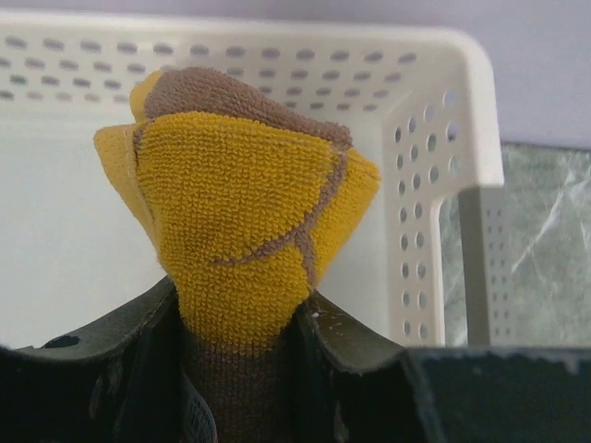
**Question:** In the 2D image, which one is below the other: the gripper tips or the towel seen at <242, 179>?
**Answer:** In the 2D image, the gripper tips are below the towel seen at <242, 179>.

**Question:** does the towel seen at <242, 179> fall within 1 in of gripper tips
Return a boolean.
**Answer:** false

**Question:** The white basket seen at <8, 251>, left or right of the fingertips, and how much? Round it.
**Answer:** Something like 13 cm to the left.

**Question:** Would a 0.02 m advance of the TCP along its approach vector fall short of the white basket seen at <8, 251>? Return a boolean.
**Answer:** true

